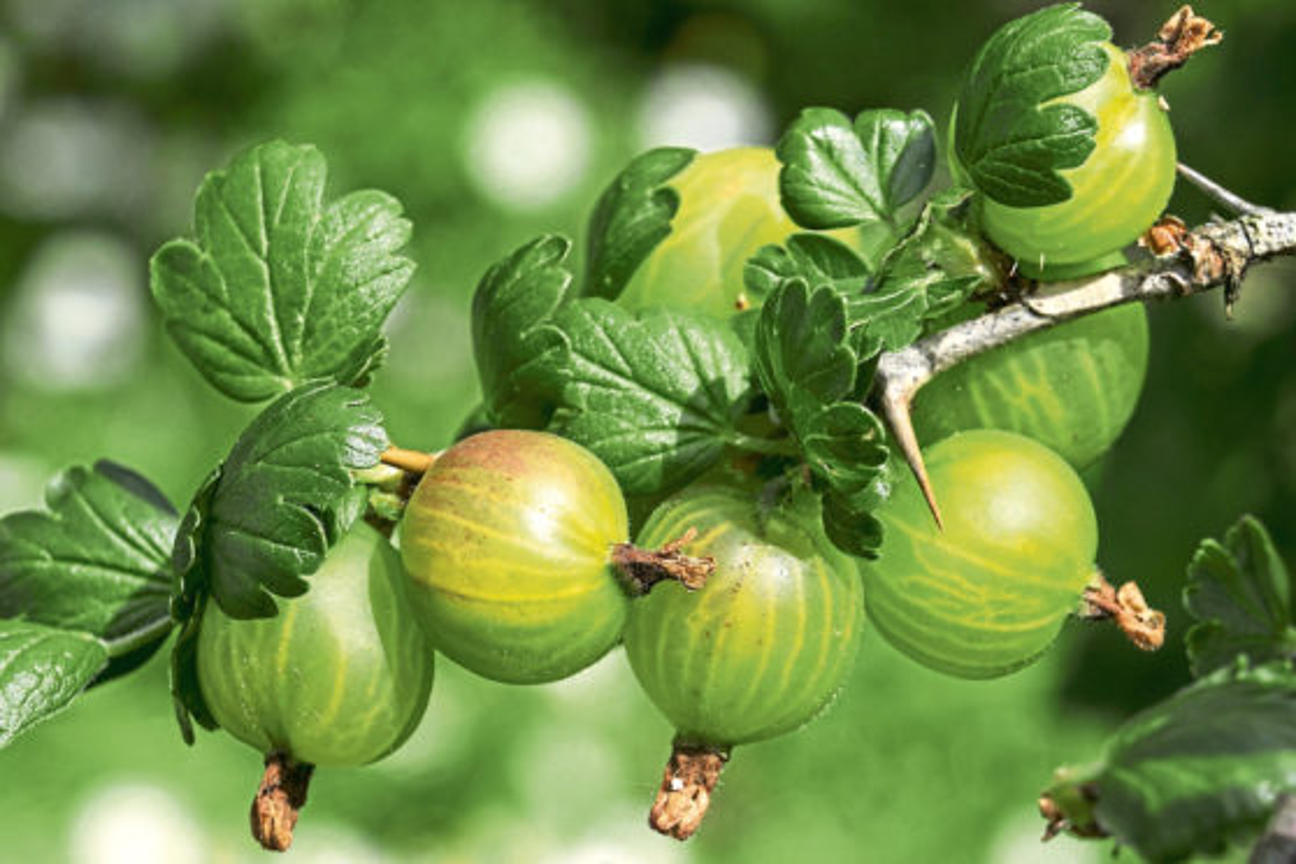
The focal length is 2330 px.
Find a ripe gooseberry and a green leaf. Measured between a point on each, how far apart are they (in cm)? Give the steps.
Ripe gooseberry: at (742, 637), depth ≈ 18.8 cm
Green leaf: at (825, 407), depth ≈ 18.3 cm
Gap in the image plane ≈ 2.0 cm
Depth gap = 18.8 - 18.3 = 0.5 cm
Total distance = sqrt(gap in the image plane^2 + depth gap^2) = sqrt(2.0^2 + 0.5^2) = 2.1 cm
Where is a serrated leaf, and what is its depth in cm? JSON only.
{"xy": [282, 275], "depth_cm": 20.7}
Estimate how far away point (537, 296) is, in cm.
20.3
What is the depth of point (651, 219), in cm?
21.2
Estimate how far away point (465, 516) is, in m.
0.19
